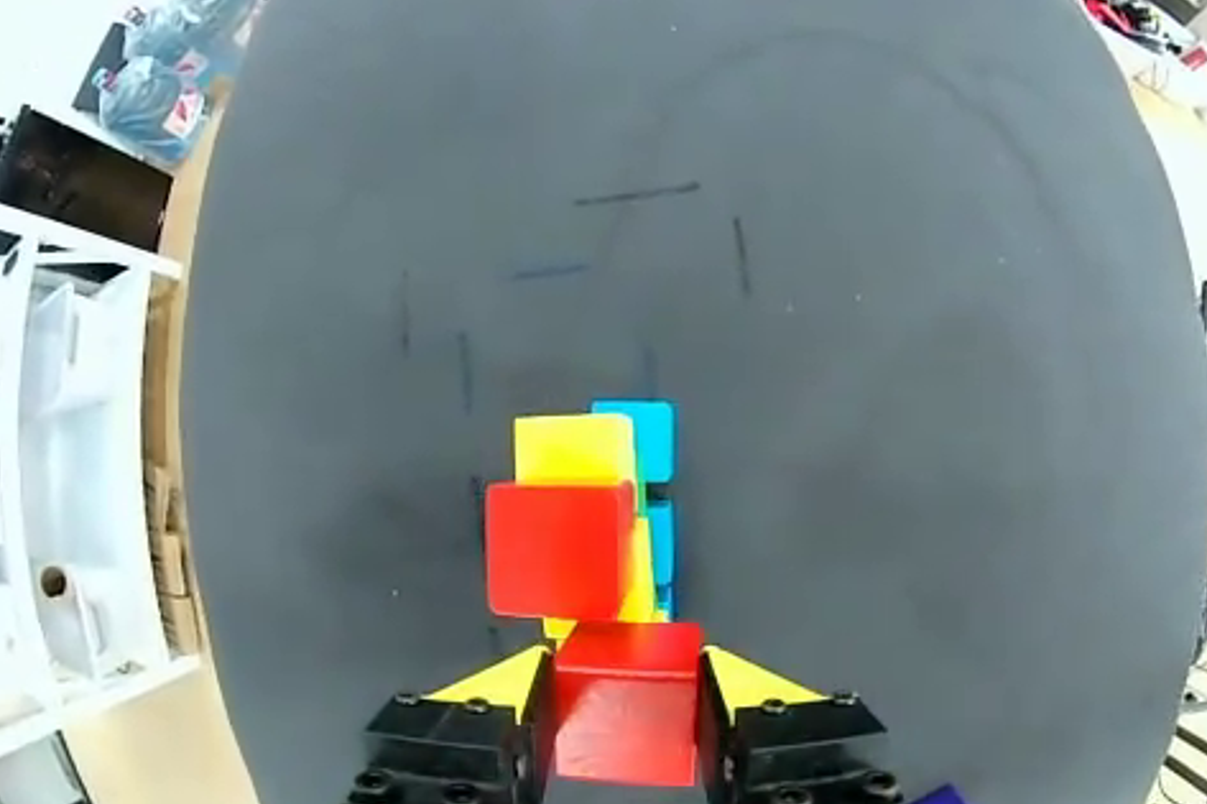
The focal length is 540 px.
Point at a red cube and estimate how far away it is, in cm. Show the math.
Location: (555, 539)
Edge pixels: (486, 551), (629, 551)
Size in the image = 629 - 486 = 143 px
Real size: about 3.2 cm
Distance from the camera = focal length * real size / size in the image = 540 * 3.2 / 143 = 12.1 cm
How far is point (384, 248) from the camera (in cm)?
24.5
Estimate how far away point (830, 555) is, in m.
0.222
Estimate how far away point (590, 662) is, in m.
0.105
